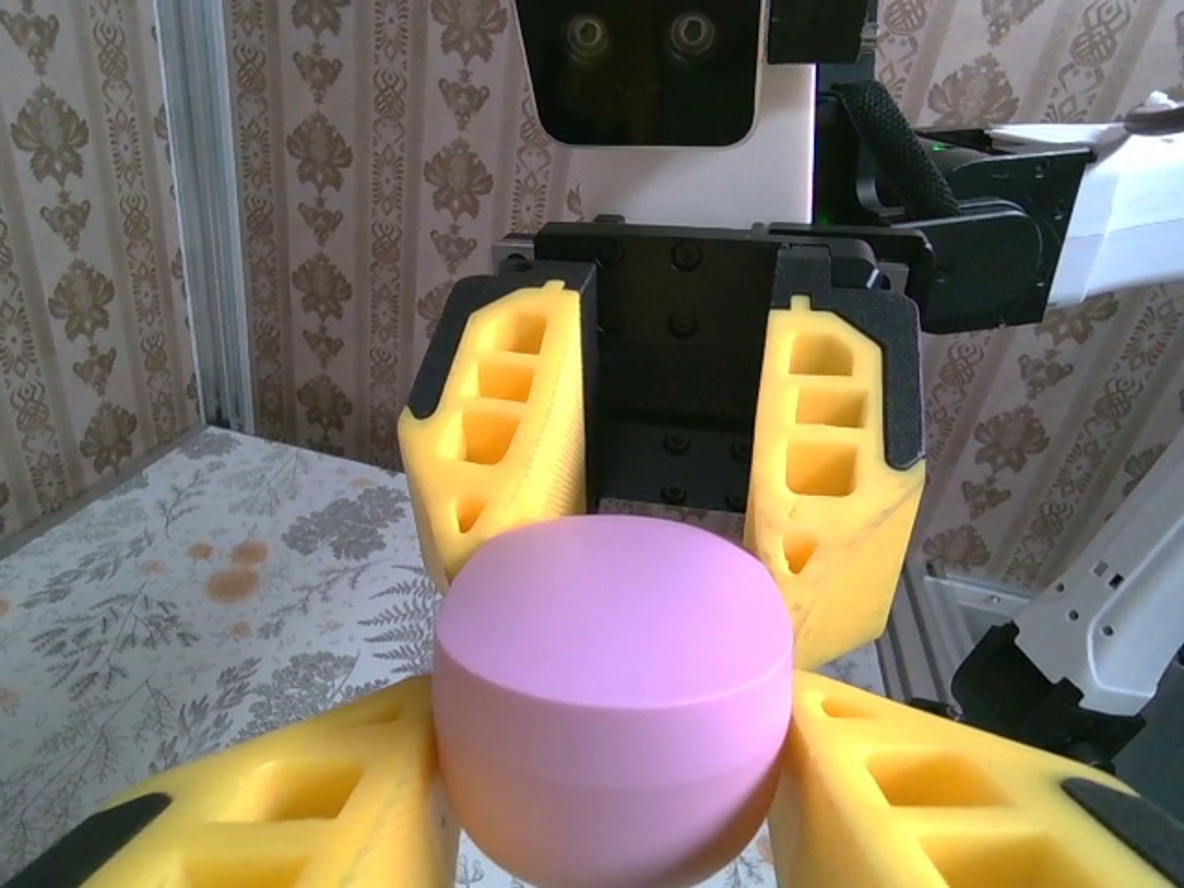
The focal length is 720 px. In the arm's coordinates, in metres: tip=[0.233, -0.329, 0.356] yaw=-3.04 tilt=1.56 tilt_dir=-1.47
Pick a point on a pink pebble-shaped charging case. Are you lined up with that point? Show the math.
Pink pebble-shaped charging case: pixel (615, 648)
Spot straight below the gripper: (612, 708)
Offset right in the picture ~ -0.003 m
Offset up in the picture ~ -0.014 m (measured in the arm's xy plane; from this camera angle, the point appears above the landing spot)
Picture right, in the arm's axes = (cos(yaw), sin(yaw)) = (cos(-3.04), sin(-3.04)) = (-0.995, -0.101)
Picture up, in the arm's axes = (-sin(yaw), cos(yaw)) = (0.101, -0.995)
Move = offset right * picture right + offset up * picture up = -0.003 * (-0.995, -0.101) + (-0.014) * (0.101, -0.995) = (0.002, 0.014) m
Goal = tip + move = (0.233, -0.329) + (0.002, 0.014) = (0.235, -0.315) m
Length of the move = sqrt(0.002**2 + 0.014**2) = 0.014 m
Lined up (within 0.02 m)? 0.014 < 0.02, so yes
